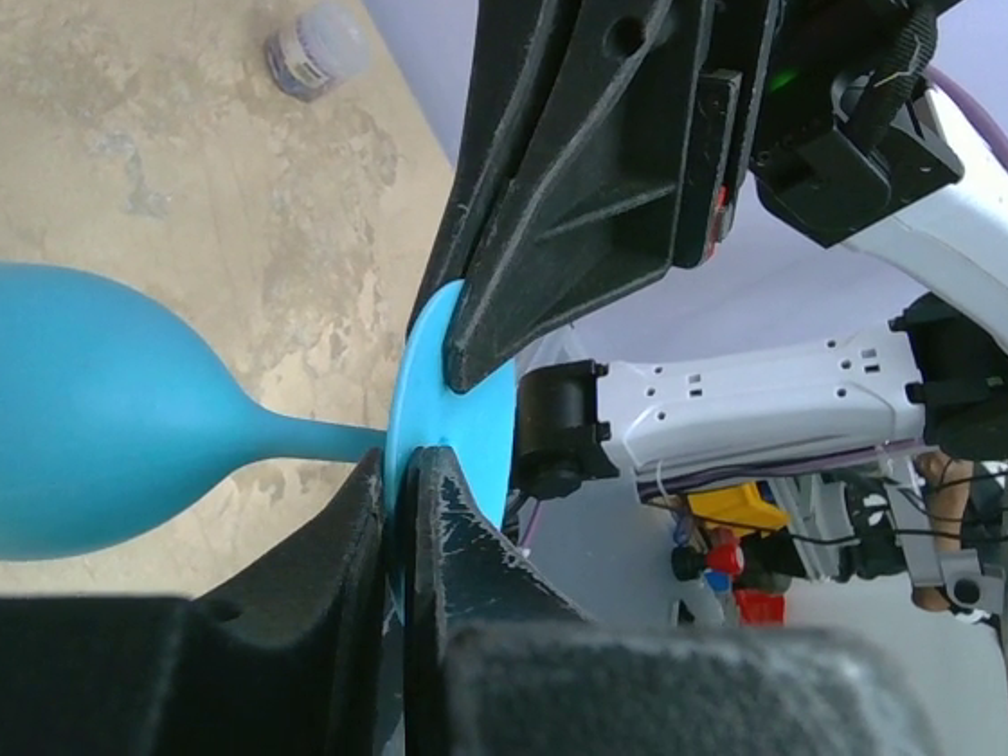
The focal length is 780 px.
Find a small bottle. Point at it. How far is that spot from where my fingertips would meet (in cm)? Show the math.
Where the fingertips would meet: pixel (415, 462), depth ≈ 14.8 cm
Small bottle: pixel (314, 49), depth ≈ 57.1 cm
Ahead = object depth − fingertip depth = 57.1 − 14.8 = 42.3 cm
Right of the fingertips ≈ -9.7 cm
Down from the fingertips ≈ -23.3 cm
Total distance = √(ahead² + right² + down²) = √(42.3² + (-9.7)² + (-23.3)²) = 49.3 cm
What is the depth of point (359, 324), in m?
0.60
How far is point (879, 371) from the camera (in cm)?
46.1
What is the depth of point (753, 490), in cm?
94.4
